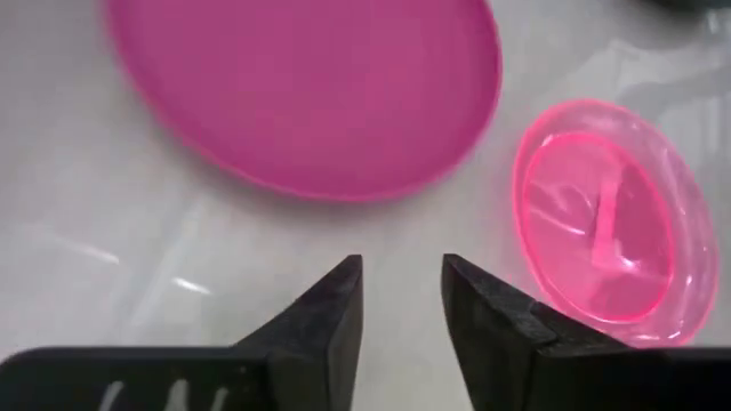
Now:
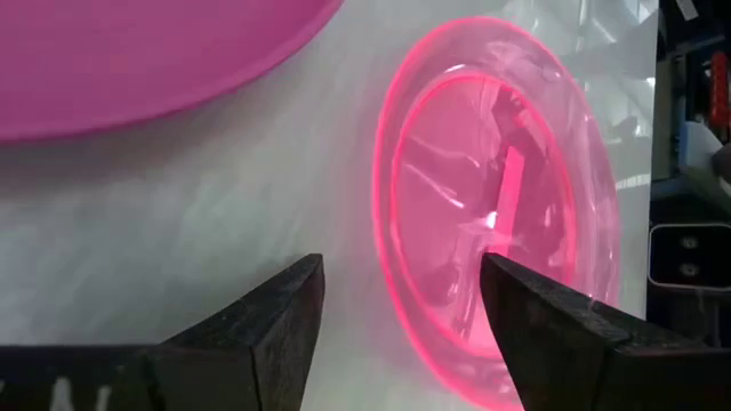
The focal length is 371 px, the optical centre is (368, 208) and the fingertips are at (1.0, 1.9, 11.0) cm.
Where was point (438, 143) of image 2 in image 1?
[552, 184]
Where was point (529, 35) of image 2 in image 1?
[613, 106]
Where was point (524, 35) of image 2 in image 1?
[609, 107]
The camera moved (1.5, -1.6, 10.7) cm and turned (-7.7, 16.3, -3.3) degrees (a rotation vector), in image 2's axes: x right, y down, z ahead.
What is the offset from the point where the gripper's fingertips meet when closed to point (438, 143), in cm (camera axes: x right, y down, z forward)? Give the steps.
Same point in image 1: (552, 184)
Lens distortion: small
With the camera's turn undone = (552, 184) rotated by (7.7, -16.3, 3.3) degrees = (438, 144)
Parallax in y = 144 - 143 = 1 px, too small to triangulate
Depth by eye ≈ 14.5 cm
Right of the camera = (x - centre x) * depth / focal length = (438 - 368) * 14.5 / 371 = 2.7 cm
Down from the camera = (y - centre y) * depth / focal length = (143 - 208) * 14.5 / 371 = -2.5 cm
From the fingertips = (right, down, depth) - fingertips = (2.7, -2.5, 14.5) - (1.0, 1.9, 11.0) = (1.7, -4.4, 3.5) cm
Between the fingers? no
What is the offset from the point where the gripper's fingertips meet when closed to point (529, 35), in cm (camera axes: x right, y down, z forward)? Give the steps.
Same point in image 1: (613, 106)
Lens distortion: small
With the camera's turn undone = (613, 106) rotated by (7.7, -16.3, 3.3) degrees = (495, 78)
Parallax in y = 78 - 35 = 43 px
Pixels from centre = 78 - 208 = -130 px
Depth = (focal length * move down - pixels from centre * move ahead) / parallax = (371 * (-1.6) - (-130) * 10.7) / 43 = (-593.6 - (-1391)) / 43 = 797.4 / 43 = 18.5 cm
Right of the camera = (x - centre x) * depth / focal length = (529 - 368) * 18.5 / 371 = 8.0 cm
Down from the camera = (y - centre y) * depth / focal length = (35 - 208) * 18.5 / 371 = -8.6 cm
From the fingertips = (right, down, depth) - fingertips = (8.0, -8.6, 18.5) - (1.0, 1.9, 11.0) = (7.0, -10.5, 7.5) cm
Between the fingers? no
